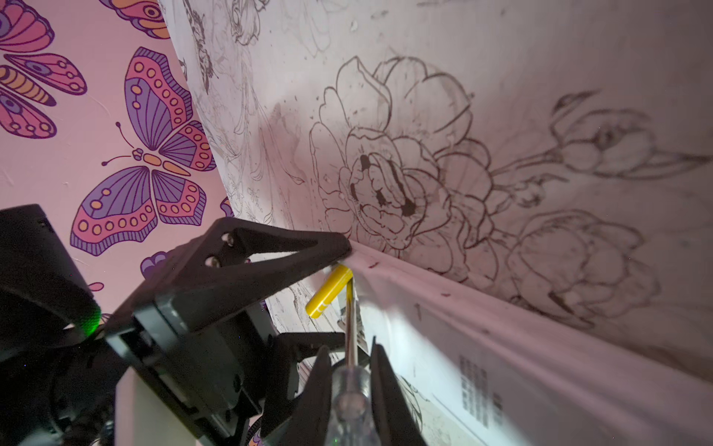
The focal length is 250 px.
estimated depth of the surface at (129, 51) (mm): 374
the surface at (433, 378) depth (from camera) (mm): 100
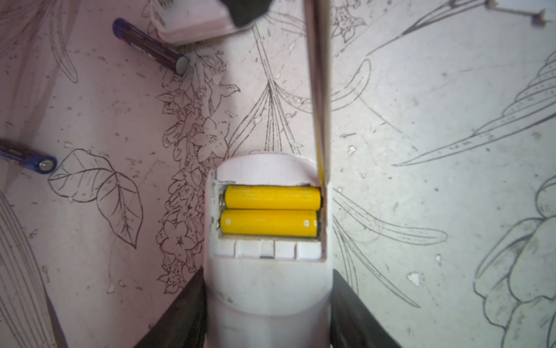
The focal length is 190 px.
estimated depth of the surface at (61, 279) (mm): 112
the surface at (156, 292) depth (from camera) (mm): 106
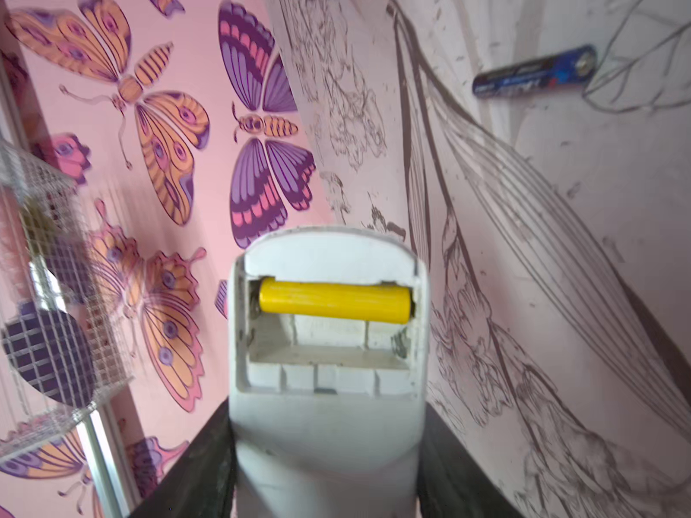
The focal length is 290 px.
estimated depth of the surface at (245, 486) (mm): 85
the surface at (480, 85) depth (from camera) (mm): 125
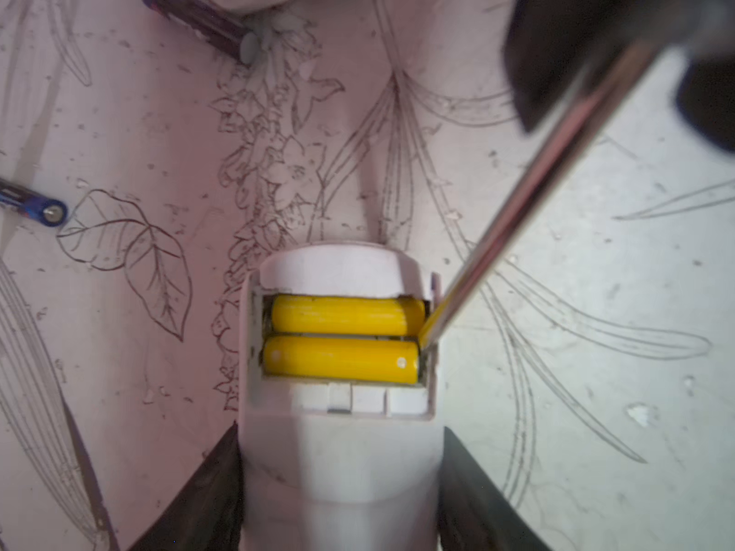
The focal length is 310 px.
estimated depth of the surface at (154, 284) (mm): 108
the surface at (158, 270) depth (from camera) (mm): 107
